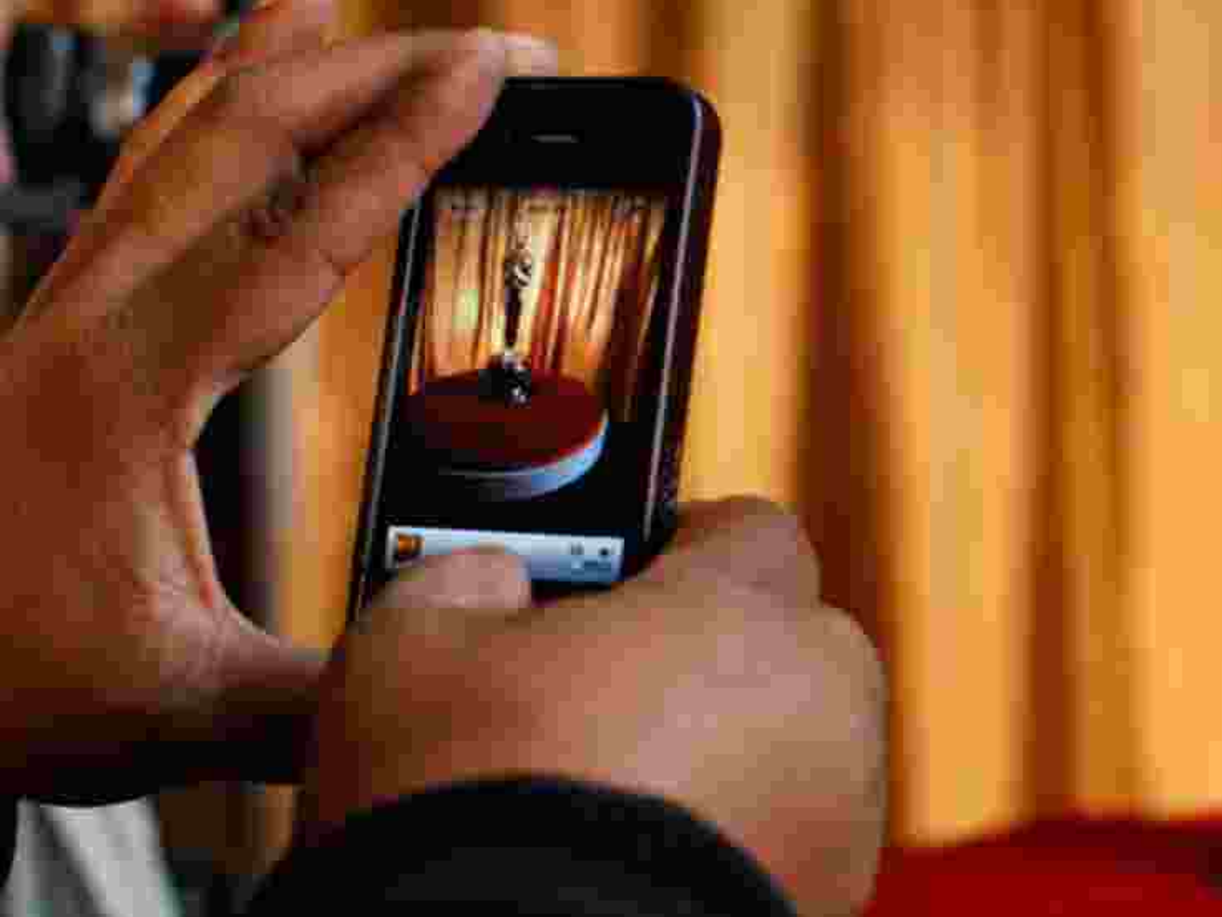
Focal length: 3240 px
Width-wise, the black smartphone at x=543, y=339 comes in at 0.062 m.
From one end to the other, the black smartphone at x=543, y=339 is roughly 0.122 m.
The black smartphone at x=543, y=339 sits 0.655 m from the camera.
